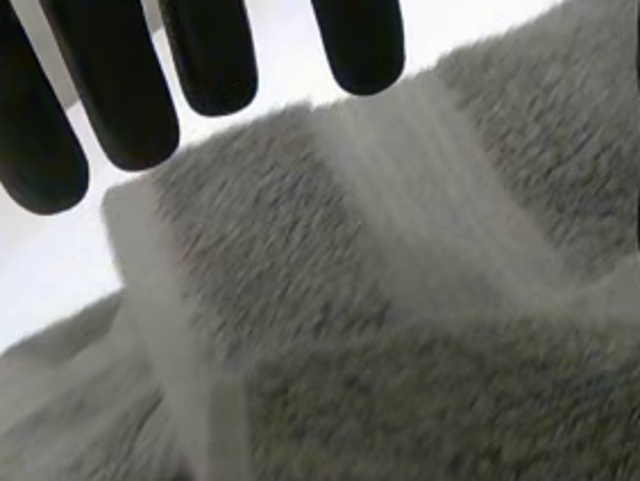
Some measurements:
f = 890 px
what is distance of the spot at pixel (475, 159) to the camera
30 centimeters

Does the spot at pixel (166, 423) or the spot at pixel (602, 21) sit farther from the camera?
The spot at pixel (602, 21)

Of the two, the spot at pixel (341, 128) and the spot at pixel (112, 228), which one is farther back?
The spot at pixel (112, 228)

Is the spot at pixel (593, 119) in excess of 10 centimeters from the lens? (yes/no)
Yes

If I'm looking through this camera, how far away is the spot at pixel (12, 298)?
43 centimeters

